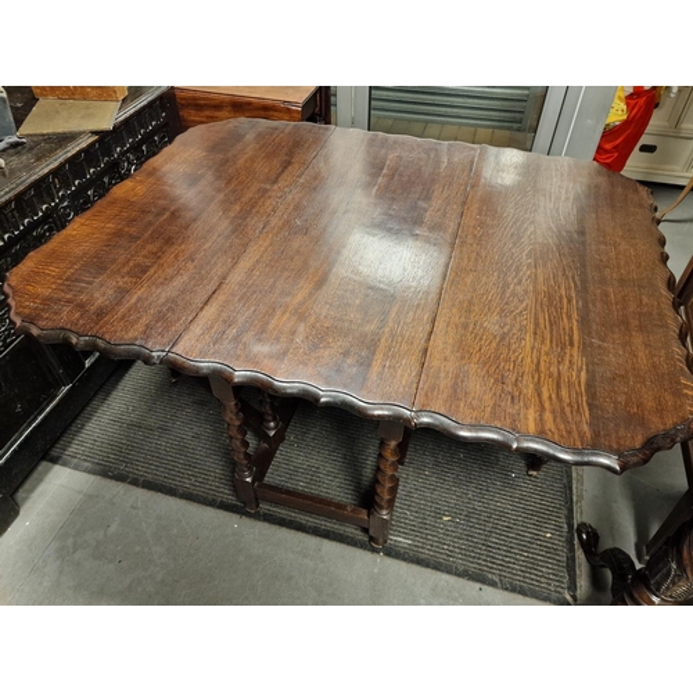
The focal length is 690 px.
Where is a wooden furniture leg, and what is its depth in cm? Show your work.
Location: (237, 442)
Endpoints: (222, 379), (252, 512)
Size in pixels = sqrt((252 - 222)^2 + (512 - 379)^2) = 136 px
Physical size ≈ 40.0 cm
Depth = focal length * physical size / size in pixels = 690 * 40.0 / 136 = 202.9 cm
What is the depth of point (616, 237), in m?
1.958
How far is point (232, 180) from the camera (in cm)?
214.9
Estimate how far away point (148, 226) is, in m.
1.965
